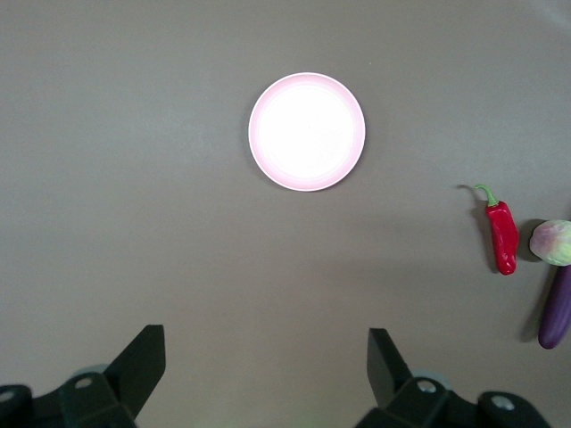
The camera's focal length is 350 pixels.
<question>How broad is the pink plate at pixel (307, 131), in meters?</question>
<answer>~0.200 m.</answer>
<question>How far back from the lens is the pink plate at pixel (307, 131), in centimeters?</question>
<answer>~60.2 cm.</answer>
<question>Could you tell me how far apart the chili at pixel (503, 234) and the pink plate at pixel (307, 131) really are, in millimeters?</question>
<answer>~382 mm.</answer>
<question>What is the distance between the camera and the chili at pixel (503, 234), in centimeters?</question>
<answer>~59.0 cm.</answer>
